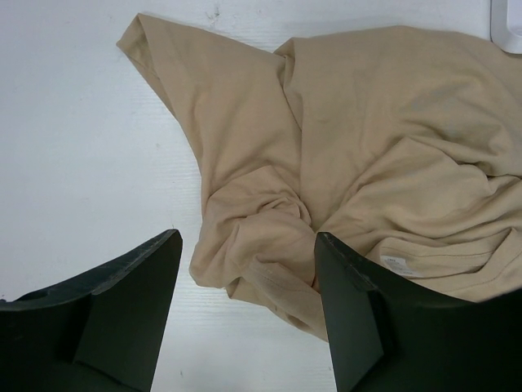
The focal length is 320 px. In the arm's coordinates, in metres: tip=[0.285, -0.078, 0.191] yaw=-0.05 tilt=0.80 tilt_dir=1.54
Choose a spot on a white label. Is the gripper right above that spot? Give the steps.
White label: pixel (397, 265)
Spot straight below the gripper: (255, 206)
Offset right in the image ≈ 0.132 m
Offset up in the image ≈ -0.054 m
Image right, in the arm's axes = (cos(yaw), sin(yaw)) = (cos(-0.05), sin(-0.05)) = (0.999, -0.050)
Image up, in the arm's axes = (-sin(yaw), cos(yaw)) = (0.050, 0.999)
Move = offset right × image right + offset up × image up = 0.132 × (0.999, -0.050) + (-0.054) × (0.050, 0.999) = (0.129, -0.061) m
Target = tip + move = (0.285, -0.078) + (0.129, -0.061) = (0.414, -0.139) m
Distance to move = √(0.129² + (-0.061)²) = 0.143 m
Lined up (within 0.02 m)? 0.143 ≥ 0.02, so no
